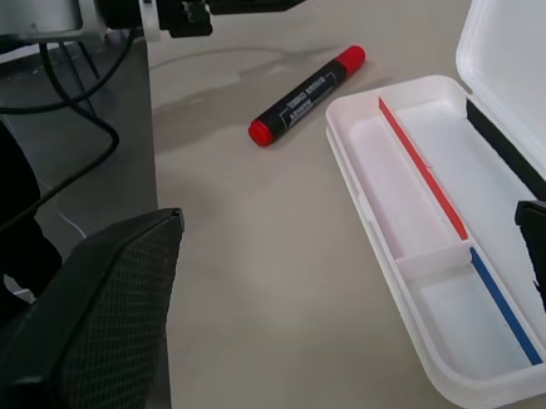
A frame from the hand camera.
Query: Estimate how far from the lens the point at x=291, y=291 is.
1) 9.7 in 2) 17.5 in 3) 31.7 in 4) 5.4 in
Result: 1) 9.7 in
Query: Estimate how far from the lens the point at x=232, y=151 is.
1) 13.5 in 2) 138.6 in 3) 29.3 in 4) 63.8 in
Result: 1) 13.5 in
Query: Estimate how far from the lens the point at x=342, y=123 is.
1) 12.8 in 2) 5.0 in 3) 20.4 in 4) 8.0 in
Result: 1) 12.8 in
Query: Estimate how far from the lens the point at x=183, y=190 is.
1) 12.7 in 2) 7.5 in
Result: 1) 12.7 in
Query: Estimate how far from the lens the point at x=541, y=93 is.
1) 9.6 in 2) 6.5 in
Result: 1) 9.6 in
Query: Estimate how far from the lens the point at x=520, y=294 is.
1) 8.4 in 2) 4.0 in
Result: 1) 8.4 in
